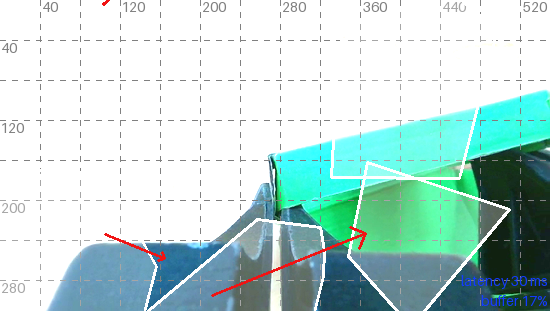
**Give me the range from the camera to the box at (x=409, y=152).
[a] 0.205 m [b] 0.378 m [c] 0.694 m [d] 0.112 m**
d

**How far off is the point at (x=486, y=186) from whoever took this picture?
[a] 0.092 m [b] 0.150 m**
b

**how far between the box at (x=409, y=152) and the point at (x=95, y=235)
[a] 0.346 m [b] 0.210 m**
b

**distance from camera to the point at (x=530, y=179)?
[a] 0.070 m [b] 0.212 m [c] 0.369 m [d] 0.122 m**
d

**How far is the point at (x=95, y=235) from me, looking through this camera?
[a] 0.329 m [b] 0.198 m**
b

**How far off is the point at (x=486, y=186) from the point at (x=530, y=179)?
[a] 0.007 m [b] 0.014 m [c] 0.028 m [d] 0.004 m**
c

